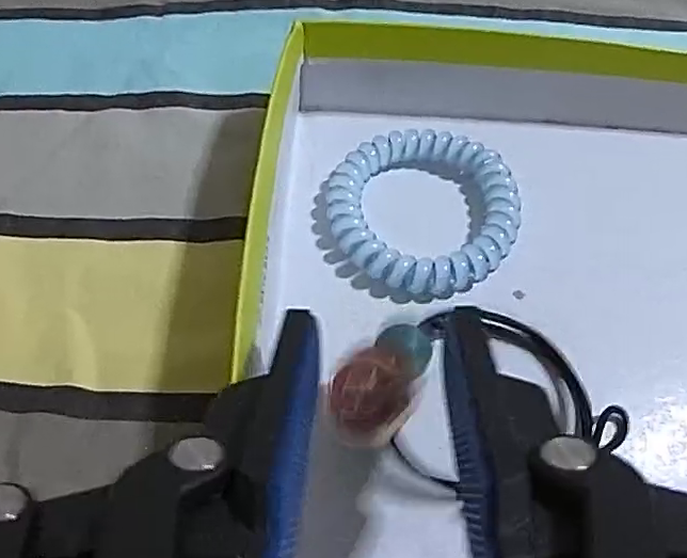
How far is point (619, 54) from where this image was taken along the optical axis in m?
0.184

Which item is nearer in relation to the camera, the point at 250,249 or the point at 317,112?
the point at 250,249

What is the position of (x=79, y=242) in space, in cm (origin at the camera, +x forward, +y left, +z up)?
(17.0, 7.2, 0.8)

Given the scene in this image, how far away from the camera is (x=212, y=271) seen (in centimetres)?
16.9

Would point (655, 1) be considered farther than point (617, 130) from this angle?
Yes

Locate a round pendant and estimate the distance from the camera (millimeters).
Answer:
(372,392), 143 millimeters

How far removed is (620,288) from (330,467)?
0.092 m

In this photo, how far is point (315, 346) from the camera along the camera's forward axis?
0.115 meters

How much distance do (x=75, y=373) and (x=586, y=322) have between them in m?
0.129

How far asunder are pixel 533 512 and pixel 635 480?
0.013 m

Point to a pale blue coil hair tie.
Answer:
(420,216)

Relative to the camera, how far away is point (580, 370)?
0.156 metres

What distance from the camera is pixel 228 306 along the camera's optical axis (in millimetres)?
163

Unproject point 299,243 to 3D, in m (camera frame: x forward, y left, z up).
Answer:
(0.171, 0.012, 0.009)

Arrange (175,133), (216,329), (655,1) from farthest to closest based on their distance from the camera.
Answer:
(655,1) > (175,133) > (216,329)

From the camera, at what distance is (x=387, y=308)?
163 mm

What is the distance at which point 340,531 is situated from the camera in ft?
0.431

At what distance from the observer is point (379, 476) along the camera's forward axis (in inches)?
5.47

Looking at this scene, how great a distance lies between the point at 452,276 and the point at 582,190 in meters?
0.056
